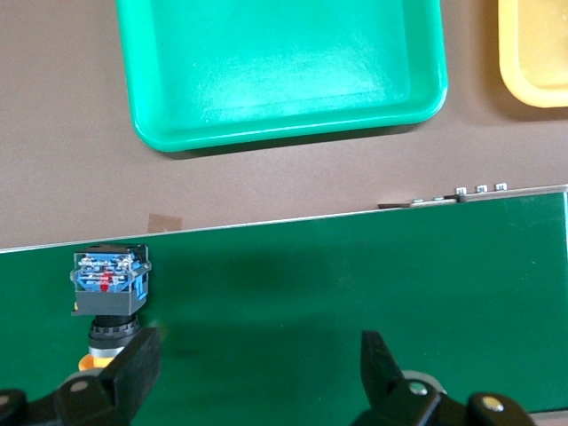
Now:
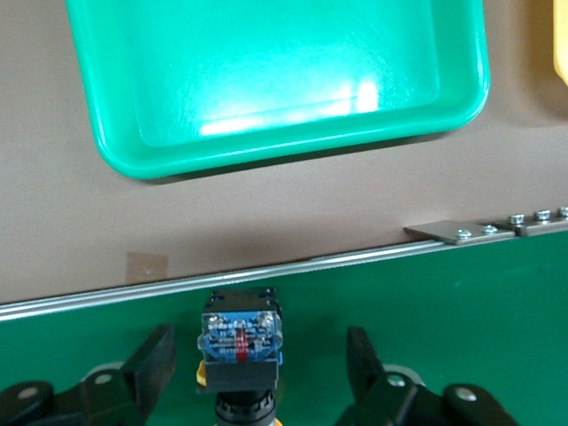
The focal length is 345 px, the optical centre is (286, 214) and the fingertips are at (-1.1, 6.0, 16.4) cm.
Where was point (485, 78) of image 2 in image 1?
[444, 82]
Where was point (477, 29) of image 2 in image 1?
[437, 45]
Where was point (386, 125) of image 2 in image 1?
[364, 117]
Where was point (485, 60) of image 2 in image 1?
[444, 69]
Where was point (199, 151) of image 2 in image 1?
[212, 132]
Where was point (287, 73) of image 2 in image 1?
[286, 74]
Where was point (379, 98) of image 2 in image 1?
[360, 97]
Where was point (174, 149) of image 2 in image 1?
[193, 130]
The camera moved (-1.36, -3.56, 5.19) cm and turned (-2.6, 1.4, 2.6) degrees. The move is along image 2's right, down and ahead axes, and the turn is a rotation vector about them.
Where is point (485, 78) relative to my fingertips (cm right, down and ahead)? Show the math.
Match in image 1: (444, 82)
Lens distortion: small
With the camera's turn undone = (444, 82) rotated by (2.6, -1.4, -2.6) degrees = (430, 58)
Parallax in x = 430 − 485 = -55 px
Pixels from centre = 430 − 286 = 144 px
Depth = (focal length × move right − pixels from centre × move ahead) ÷ parallax = (345 × (-1.36) − 144 × 5.19) ÷ (-55) = (-469.2 − 747.36) ÷ (-55) = -1216.56 ÷ (-55) = 22.1 cm
Right of the camera ≈ 12.9 cm
Down from the camera ≈ -8.9 cm
Offset = (right, down, depth) − fingertips = (12.9, -8.9, 22.1) − (-1.1, 6.0, 16.4) = (14.0, -14.9, 5.7) cm
If I closed now, would that point be between the fingertips? no
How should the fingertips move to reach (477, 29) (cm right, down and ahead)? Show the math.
Match in image 1: (437, 45)
Lens distortion: small
With the camera's turn undone = (437, 45) rotated by (2.6, -1.4, -2.6) degrees = (422, 20)
Parallax in x = 422 − 477 = -55 px
Pixels from centre = 422 − 286 = 136 px
Depth = (focal length × move right − pixels from centre × move ahead) ÷ parallax = (345 × (-1.36) − 136 × 5.19) ÷ (-55) = (-469.2 − 705.84) ÷ (-55) = -1175.04 ÷ (-55) = 21.4 cm
Right of the camera ≈ 12.0 cm
Down from the camera ≈ -11.6 cm
Offset = (right, down, depth) − fingertips = (12.0, -11.6, 21.4) − (-1.1, 6.0, 16.4) = (13.1, -17.6, 5.0) cm
If I closed now, would that point be between the fingertips? no
